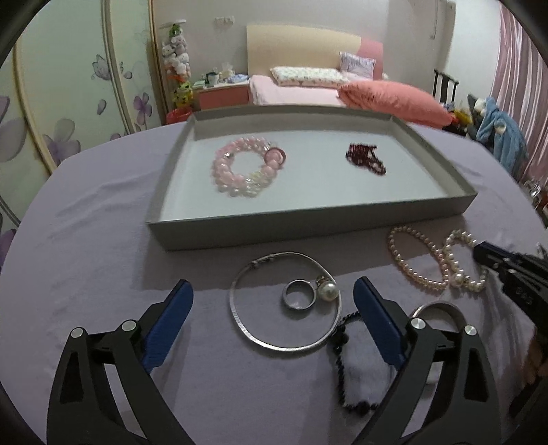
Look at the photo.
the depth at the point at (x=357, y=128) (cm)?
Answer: Roughly 28.4 cm from the viewpoint.
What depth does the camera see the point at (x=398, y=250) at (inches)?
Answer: About 5.9 in from the camera.
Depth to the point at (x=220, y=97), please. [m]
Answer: It's about 1.529 m away.
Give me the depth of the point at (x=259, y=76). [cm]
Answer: Looks like 162.2 cm.
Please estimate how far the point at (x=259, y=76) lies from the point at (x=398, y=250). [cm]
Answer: About 203.2 cm apart.
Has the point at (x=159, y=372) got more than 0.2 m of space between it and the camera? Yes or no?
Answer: No
